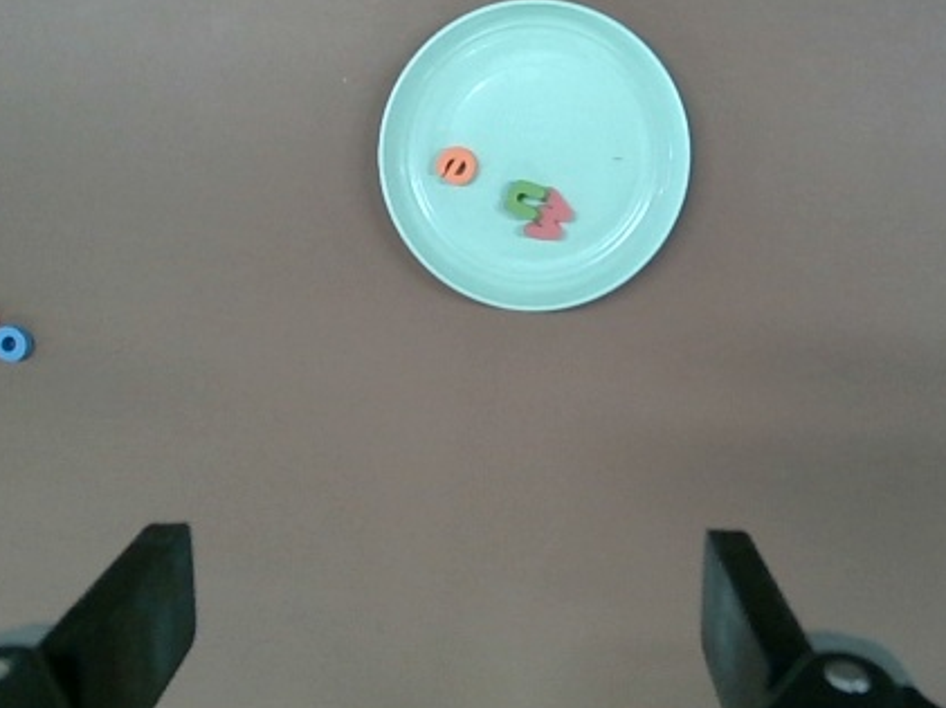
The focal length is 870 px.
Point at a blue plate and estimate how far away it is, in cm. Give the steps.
Position in the image: (560, 100)
Edge pixels: (378, 155), (688, 155)
Size in pixels = 688 - 378 = 310 px
Real size ≈ 19.8 cm
Distance = focal length × real size / size in pixels = 870 × 19.8 / 310 = 55.6 cm
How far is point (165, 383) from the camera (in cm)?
61.0
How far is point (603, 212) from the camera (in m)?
0.578
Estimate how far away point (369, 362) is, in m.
0.604
